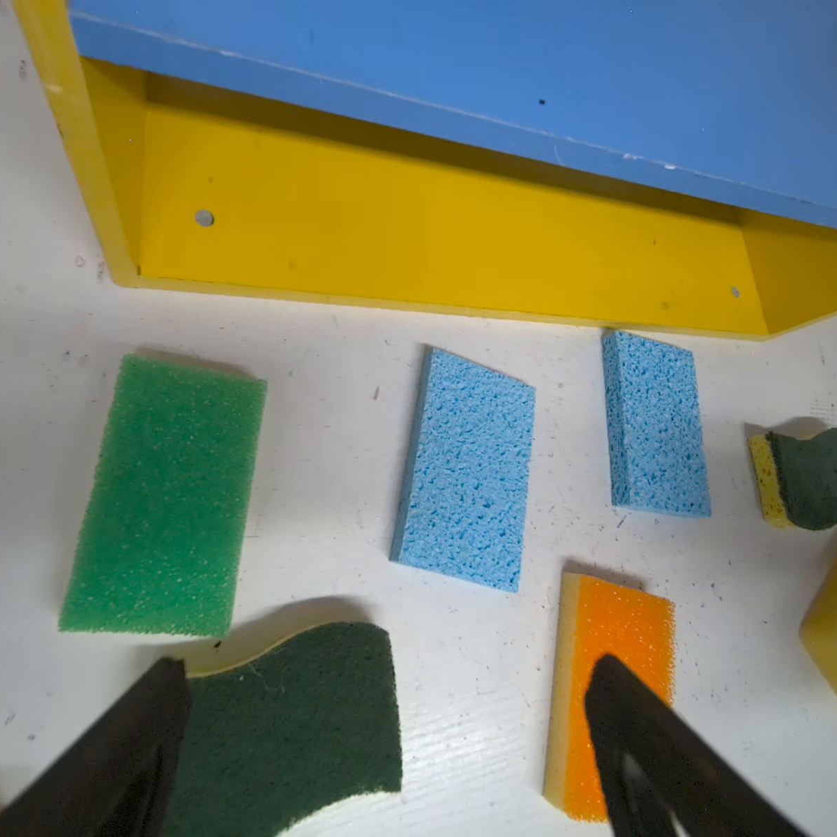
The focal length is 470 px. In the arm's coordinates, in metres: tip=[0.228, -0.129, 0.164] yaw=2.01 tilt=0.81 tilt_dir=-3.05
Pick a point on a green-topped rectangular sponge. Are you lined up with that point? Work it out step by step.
Green-topped rectangular sponge: pixel (166, 494)
Where the gripper would land if it went straight down: (271, 608)
Offset right in the image ≈ -0.053 m
Offset up in the image ≈ 0.048 m
Image right, in the arm's axes = (cos(yaw), sin(yaw)) = (cos(2.01), sin(2.01)) = (-0.425, 0.905)
Image up, in the arm's axes = (-sin(yaw), cos(yaw)) = (-0.905, -0.425)
Move = offset right * image right + offset up * image up = -0.053 * (-0.425, 0.905) + 0.048 * (-0.905, -0.425) = (-0.021, -0.068) m
Target = tip + move = (0.228, -0.129) + (-0.021, -0.068) = (0.207, -0.197) m
Distance to move = sqrt((-0.021)^2 + (-0.068)^2) = 0.071 m
Lined up (within 0.02 m)? 0.071 >= 0.02, so no
